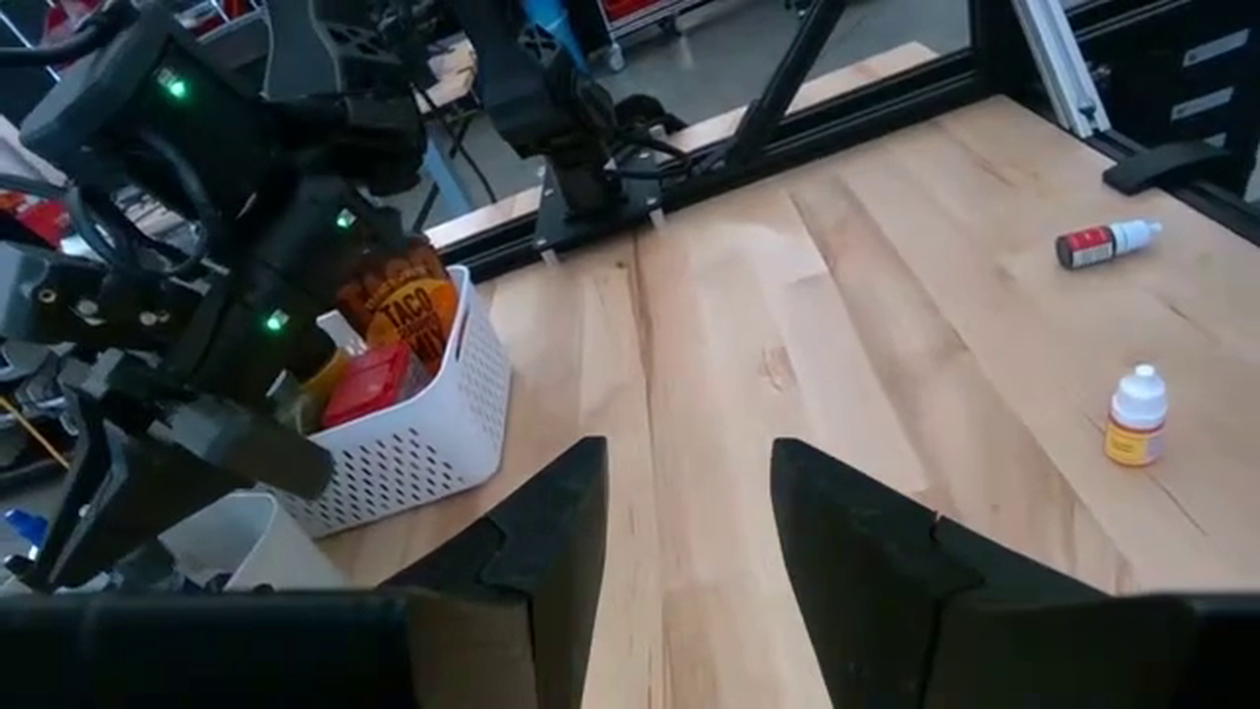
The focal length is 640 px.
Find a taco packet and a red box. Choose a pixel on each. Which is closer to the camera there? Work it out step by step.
Taco packet: at (404, 314), depth ≈ 44.8 cm
Red box: at (365, 386), depth ≈ 37.8 cm
Depths: 37.8 < 44.8
Closer: red box
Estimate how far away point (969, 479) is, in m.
0.290
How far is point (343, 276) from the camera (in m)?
0.301
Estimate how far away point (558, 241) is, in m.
0.580
